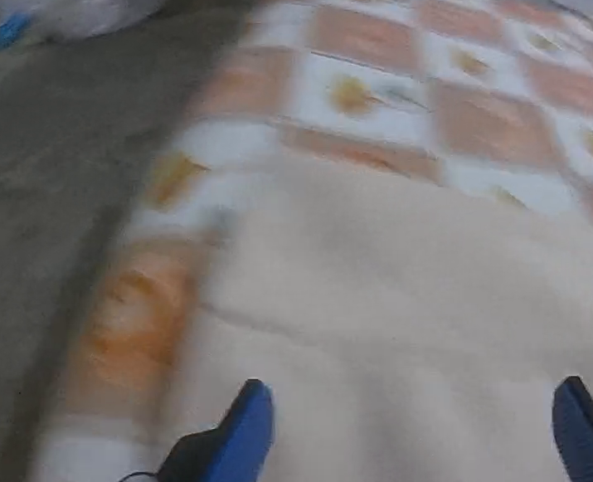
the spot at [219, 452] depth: 3.6 inches
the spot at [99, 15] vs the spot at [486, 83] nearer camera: The spot at [486, 83]
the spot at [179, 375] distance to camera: 7.1 inches
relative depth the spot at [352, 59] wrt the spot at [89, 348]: 6.6 inches
